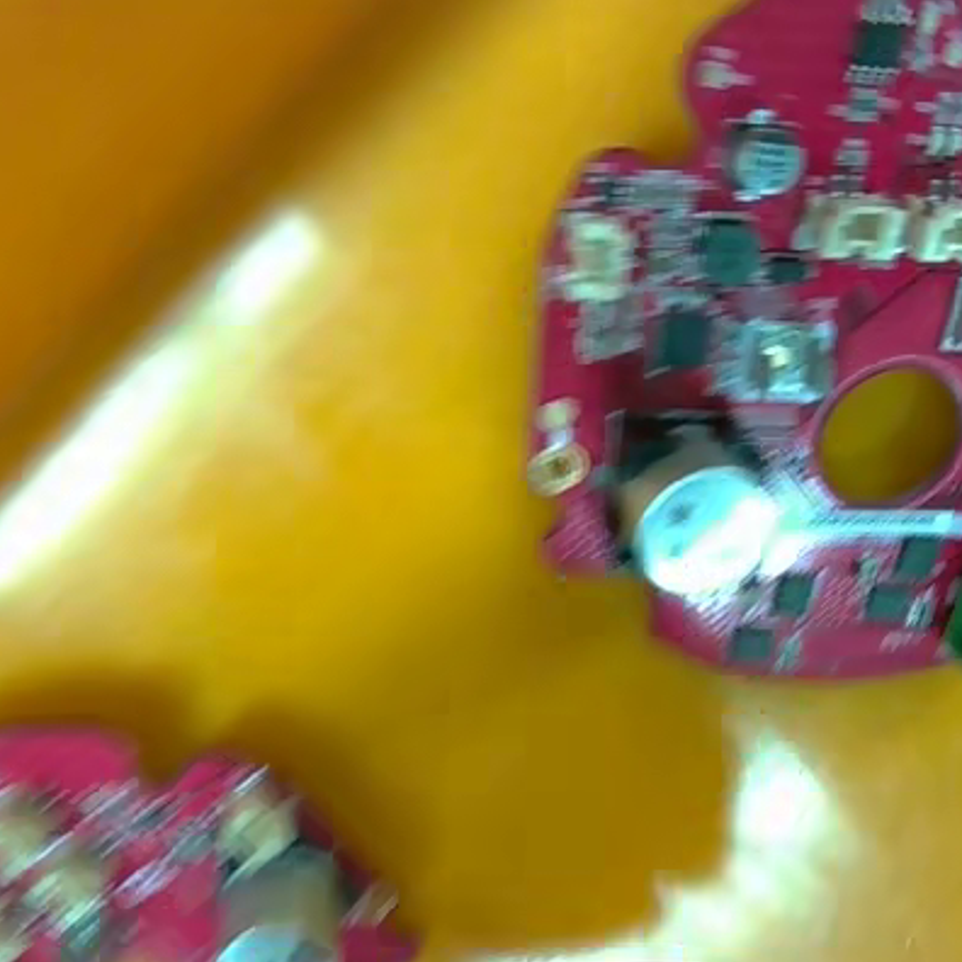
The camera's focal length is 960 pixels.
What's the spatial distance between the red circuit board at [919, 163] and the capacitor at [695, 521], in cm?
4.5
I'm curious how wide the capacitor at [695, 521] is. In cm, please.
1.5
